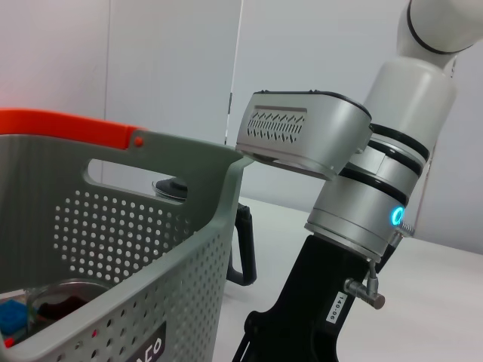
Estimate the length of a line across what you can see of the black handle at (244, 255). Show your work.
Real span ≈ 8.4 cm
Edges: (240, 285), (251, 214)
Span in the image = √((251 − 240)² + (285 − 214)²) = 72 px
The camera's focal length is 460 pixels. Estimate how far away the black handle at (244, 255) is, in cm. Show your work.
Depth = focal length × real span ÷ span in the image = 460 × 8.4 ÷ 72 = 53.7 cm
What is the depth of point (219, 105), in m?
0.896
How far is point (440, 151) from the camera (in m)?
0.815
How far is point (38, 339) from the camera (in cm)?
16.7
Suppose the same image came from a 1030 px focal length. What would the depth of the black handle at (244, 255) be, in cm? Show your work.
Depth = focal length × real span ÷ span in the image = 1030 × 8.4 ÷ 72 = 120.2 cm
